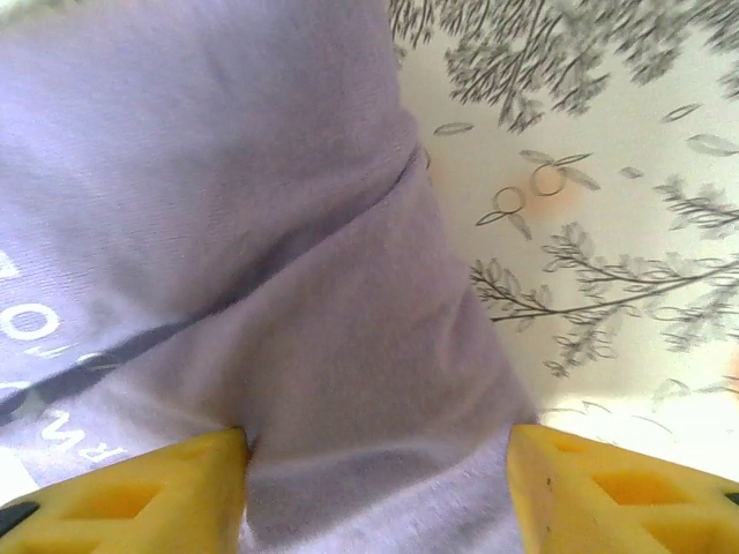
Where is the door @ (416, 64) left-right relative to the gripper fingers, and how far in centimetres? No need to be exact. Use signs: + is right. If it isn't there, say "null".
null
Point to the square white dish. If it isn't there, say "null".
null
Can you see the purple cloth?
Yep.
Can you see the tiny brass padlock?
Nope.
